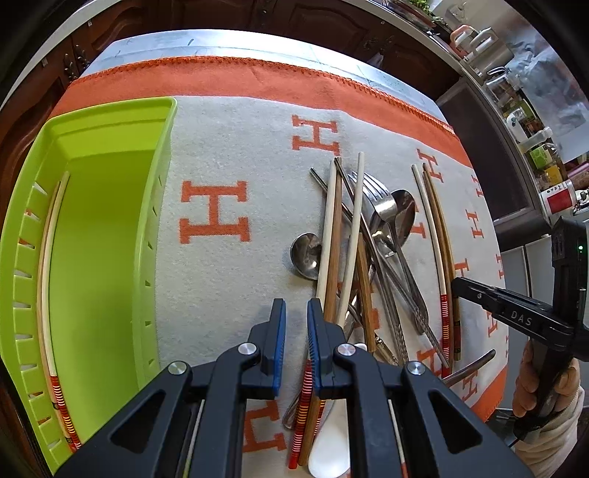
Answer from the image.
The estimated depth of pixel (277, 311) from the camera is 4.2 in.
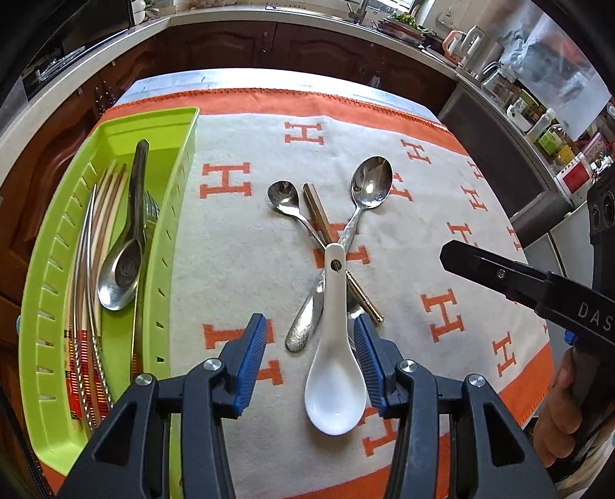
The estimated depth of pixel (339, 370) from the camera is 5.5 in.
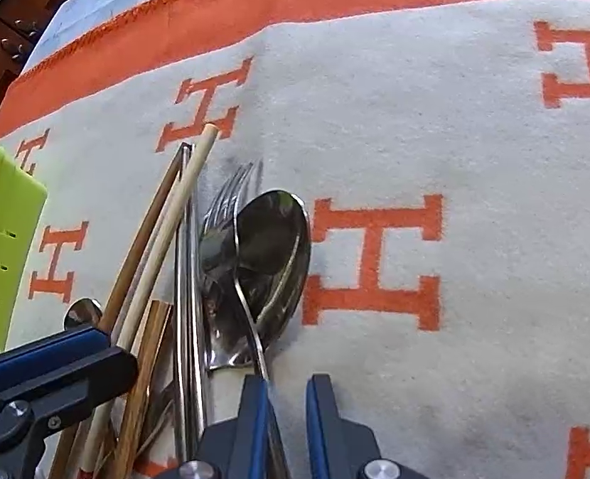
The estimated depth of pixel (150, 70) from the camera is 9.3 in.
